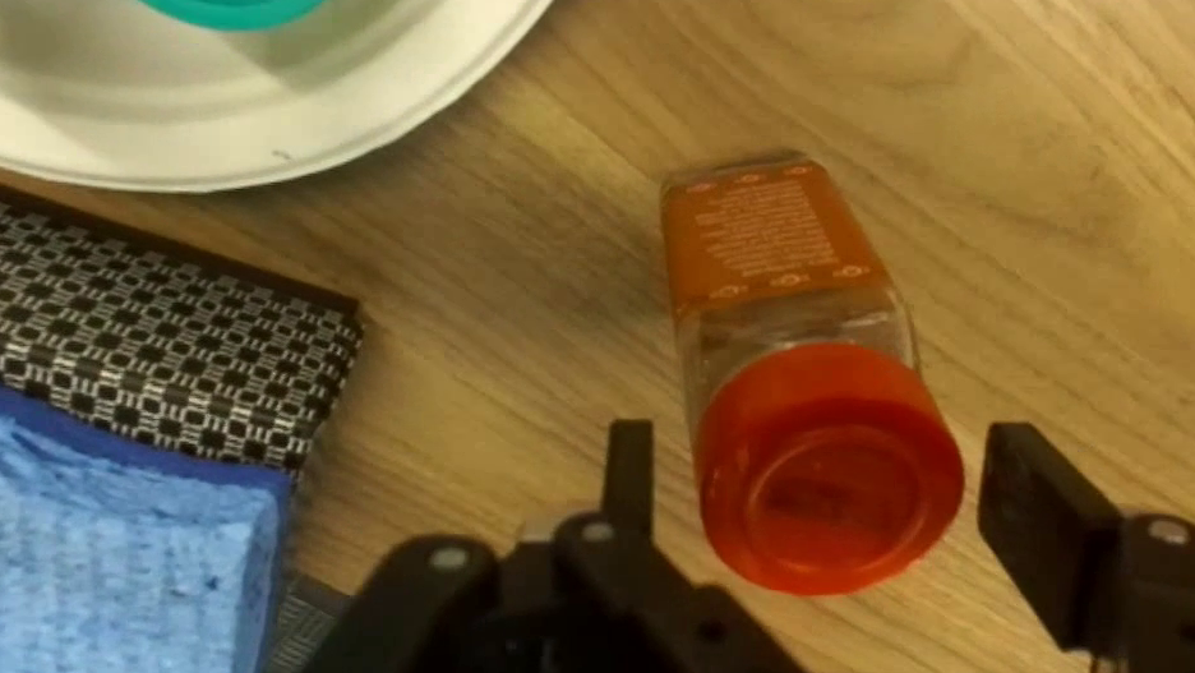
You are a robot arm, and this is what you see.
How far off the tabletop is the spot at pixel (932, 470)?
0.107 m
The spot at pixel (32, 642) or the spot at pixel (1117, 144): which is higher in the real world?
The spot at pixel (32, 642)
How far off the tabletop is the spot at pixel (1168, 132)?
0.000 m
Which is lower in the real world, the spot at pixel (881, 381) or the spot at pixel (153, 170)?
The spot at pixel (153, 170)
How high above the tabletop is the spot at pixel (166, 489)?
0.074 m
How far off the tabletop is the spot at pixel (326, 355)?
0.034 m
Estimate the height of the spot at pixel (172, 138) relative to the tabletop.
0.021 m
